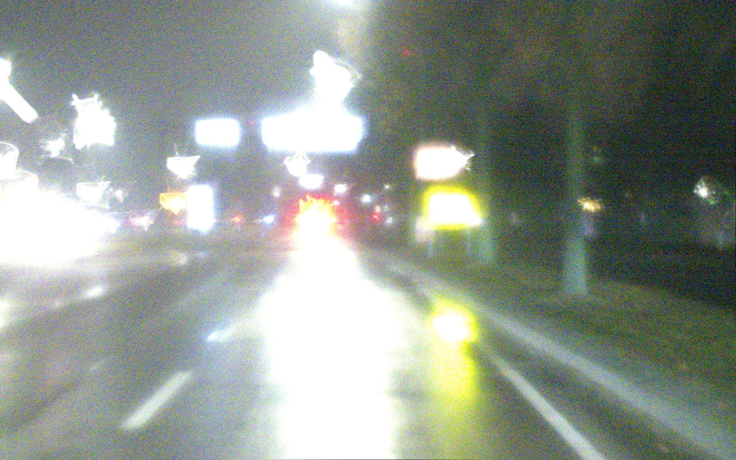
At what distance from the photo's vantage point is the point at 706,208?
56.2 m

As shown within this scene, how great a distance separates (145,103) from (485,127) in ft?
138

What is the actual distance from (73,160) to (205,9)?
40.6m

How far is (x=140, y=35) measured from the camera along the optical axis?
237 ft

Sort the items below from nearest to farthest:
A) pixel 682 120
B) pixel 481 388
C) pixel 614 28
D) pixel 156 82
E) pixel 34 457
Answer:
1. pixel 34 457
2. pixel 614 28
3. pixel 481 388
4. pixel 682 120
5. pixel 156 82

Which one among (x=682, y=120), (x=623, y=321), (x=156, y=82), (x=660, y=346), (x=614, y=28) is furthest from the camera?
(x=156, y=82)

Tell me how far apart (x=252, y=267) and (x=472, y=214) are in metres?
41.2

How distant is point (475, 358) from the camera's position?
111ft

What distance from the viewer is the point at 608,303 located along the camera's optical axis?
1937 centimetres

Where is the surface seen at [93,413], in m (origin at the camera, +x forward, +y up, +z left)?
(9.96, -1.41, 2.06)

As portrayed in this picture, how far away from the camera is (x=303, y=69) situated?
241 ft

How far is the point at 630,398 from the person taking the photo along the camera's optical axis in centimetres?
1039

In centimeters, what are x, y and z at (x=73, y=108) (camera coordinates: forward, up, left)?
(3343, 295, 743)

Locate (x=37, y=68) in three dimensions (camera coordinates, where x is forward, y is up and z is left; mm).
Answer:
(33165, 3936, 8291)

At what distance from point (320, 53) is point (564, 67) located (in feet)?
180

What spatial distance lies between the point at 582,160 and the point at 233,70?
2179 inches

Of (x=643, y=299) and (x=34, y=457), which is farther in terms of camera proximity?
(x=643, y=299)

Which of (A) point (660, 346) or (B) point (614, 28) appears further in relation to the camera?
(B) point (614, 28)

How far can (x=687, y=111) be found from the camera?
40.3 m

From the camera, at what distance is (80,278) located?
1324 inches

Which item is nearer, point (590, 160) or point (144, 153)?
point (590, 160)

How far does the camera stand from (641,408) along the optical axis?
10.0 m

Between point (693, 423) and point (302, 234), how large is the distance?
65310 millimetres
